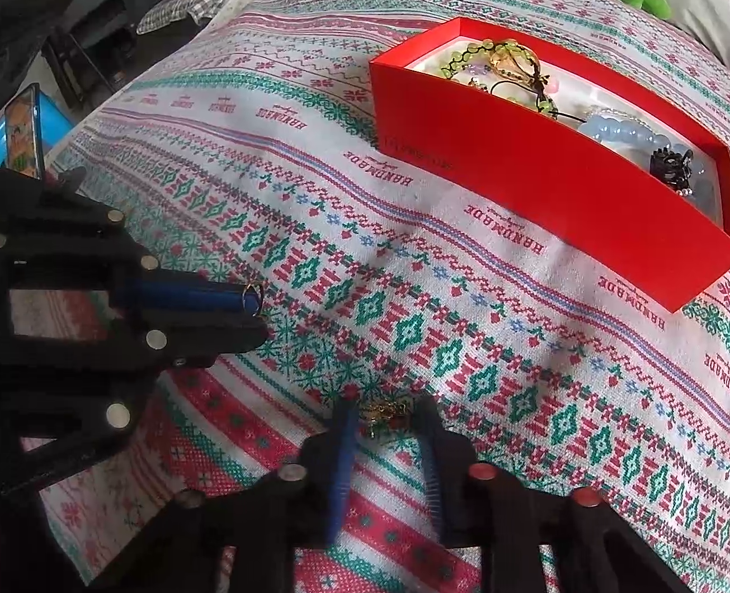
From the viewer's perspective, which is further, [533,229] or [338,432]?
[533,229]

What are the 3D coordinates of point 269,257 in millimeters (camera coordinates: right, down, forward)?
(-44, -18, 153)

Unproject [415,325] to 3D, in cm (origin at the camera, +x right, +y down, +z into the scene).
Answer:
(1.9, 1.1, 13.1)

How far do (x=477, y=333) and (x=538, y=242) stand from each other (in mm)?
55

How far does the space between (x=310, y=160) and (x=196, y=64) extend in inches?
9.01

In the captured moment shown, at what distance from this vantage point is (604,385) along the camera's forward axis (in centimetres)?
10.7

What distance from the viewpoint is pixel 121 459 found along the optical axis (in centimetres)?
11.4

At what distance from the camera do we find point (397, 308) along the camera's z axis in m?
0.14

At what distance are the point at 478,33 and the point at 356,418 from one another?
219 millimetres

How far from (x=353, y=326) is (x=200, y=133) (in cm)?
18.9

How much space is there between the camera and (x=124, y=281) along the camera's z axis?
0.319ft

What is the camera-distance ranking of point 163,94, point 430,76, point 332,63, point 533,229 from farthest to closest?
point 163,94 > point 332,63 > point 533,229 > point 430,76

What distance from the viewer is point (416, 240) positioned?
14.9cm

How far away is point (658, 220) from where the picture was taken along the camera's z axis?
9.4 cm

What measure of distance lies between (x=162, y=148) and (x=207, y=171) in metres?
0.07

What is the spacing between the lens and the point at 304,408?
0.12m

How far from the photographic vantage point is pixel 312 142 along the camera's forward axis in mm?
175

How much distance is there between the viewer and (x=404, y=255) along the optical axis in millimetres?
146

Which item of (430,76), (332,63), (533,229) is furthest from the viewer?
(332,63)

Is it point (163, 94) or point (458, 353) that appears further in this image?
point (163, 94)

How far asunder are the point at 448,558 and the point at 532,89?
212mm

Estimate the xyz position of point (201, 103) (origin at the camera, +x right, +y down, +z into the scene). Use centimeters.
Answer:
(-13.6, -16.0, 22.9)
